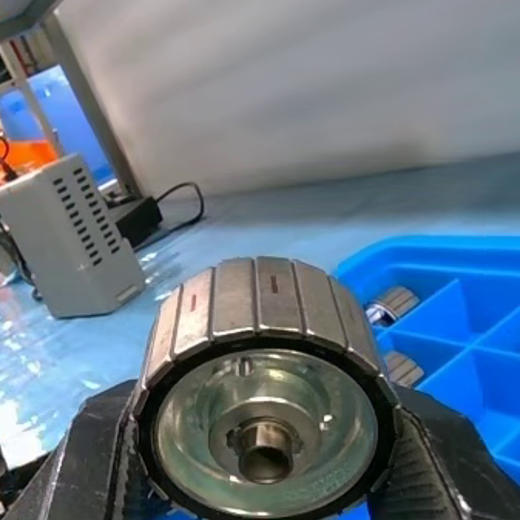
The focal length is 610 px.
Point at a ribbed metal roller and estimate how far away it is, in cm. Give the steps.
Pixel: (263, 411)
Edges: (136, 394), (392, 394)
Size in the image = 392 - 136 = 256 px
Real size ≈ 3.3 cm
Depth = focal length × real size / size in the image = 610 × 3.3 / 256 = 7.9 cm
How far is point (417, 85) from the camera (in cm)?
63.2
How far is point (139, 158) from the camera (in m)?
1.185
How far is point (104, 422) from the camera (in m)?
0.079
